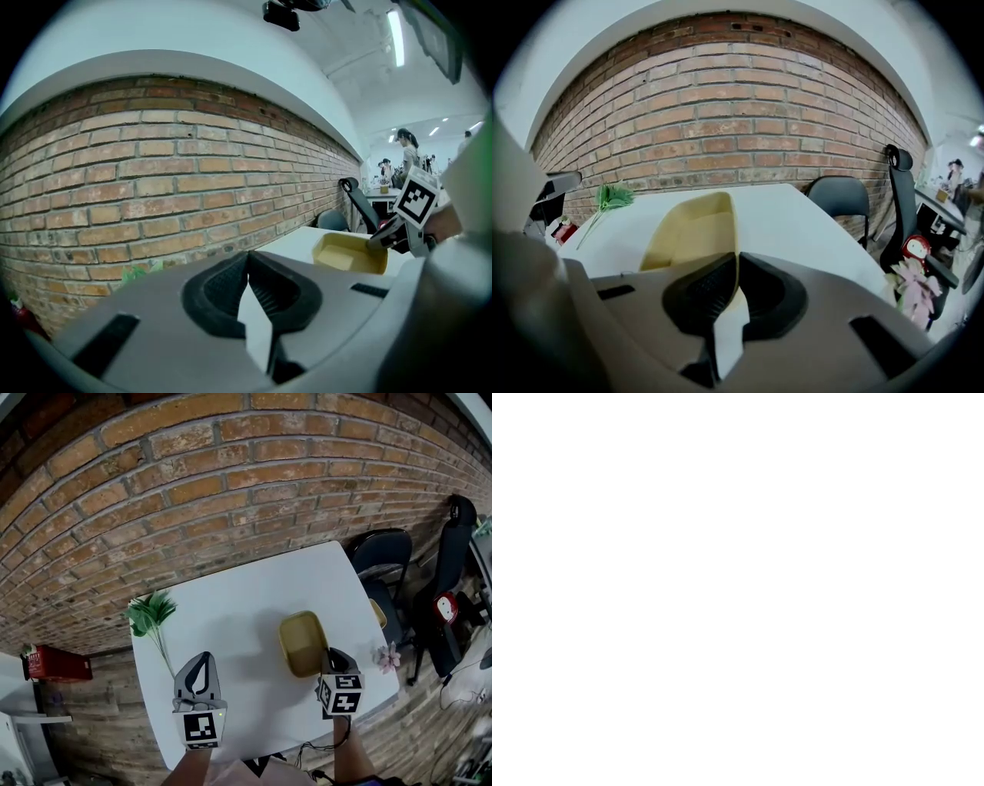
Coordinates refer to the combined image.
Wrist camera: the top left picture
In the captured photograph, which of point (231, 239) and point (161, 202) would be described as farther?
point (231, 239)

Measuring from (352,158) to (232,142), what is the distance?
2312 mm

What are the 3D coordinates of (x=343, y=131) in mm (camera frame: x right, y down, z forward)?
(1059, -706, 953)

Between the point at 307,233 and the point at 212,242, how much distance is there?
1.394 ft

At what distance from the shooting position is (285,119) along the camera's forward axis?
23.28 inches

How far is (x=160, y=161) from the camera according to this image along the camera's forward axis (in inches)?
11.27

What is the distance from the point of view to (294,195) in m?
0.583

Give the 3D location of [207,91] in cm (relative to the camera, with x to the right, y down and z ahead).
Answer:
(-15.9, -41.7, 35.7)

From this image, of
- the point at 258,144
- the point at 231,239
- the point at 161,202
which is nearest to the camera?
the point at 161,202

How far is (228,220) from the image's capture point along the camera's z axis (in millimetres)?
391

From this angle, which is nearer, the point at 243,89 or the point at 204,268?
the point at 204,268

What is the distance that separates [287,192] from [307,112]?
52.8cm

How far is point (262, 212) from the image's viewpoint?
46.8cm

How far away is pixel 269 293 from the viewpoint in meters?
0.074

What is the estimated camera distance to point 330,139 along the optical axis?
971mm

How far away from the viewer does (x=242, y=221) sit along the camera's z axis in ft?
1.372
